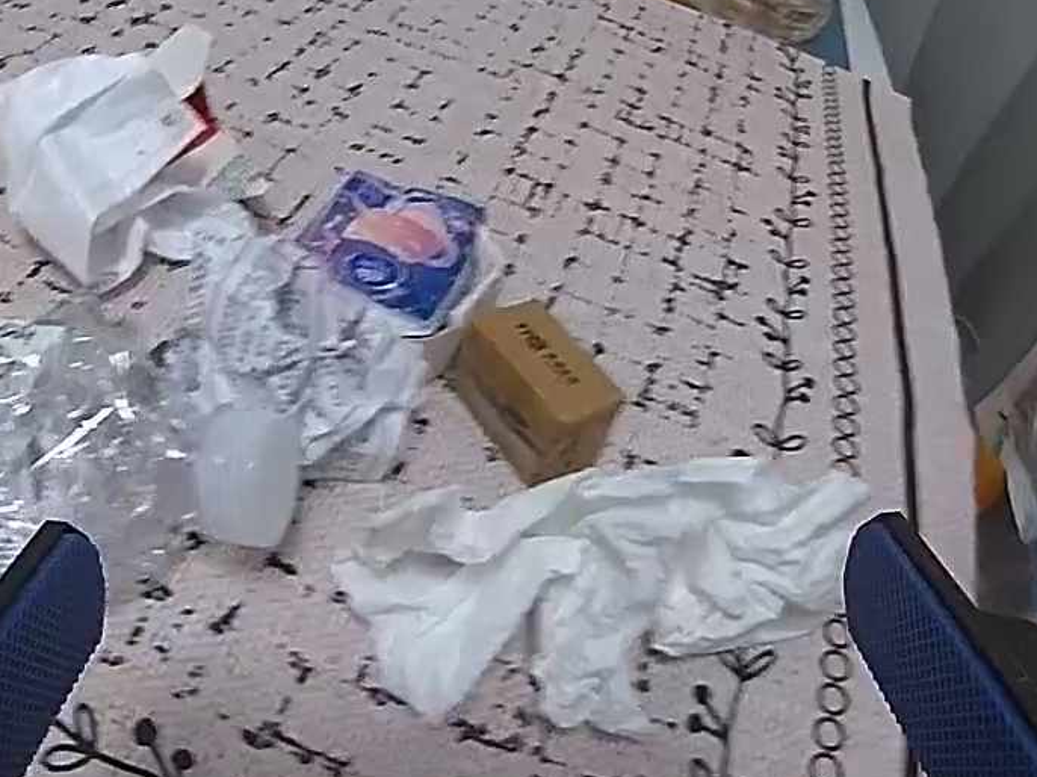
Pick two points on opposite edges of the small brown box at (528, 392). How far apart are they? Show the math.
Real span ≈ 3.8 cm
Edges: (484, 428), (585, 349)
Span in pixels = sqrt((585 - 484)^2 + (428 - 349)^2) = 128 px
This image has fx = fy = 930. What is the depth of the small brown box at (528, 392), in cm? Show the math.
Depth = focal length * real span / span in pixels = 930 * 3.8 / 128 = 27.6 cm
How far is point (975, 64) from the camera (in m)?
0.861
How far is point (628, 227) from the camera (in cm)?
38.9
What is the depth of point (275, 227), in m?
0.333
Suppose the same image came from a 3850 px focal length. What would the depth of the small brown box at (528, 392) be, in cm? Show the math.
Depth = focal length * real span / span in pixels = 3850 * 3.8 / 128 = 114.3 cm
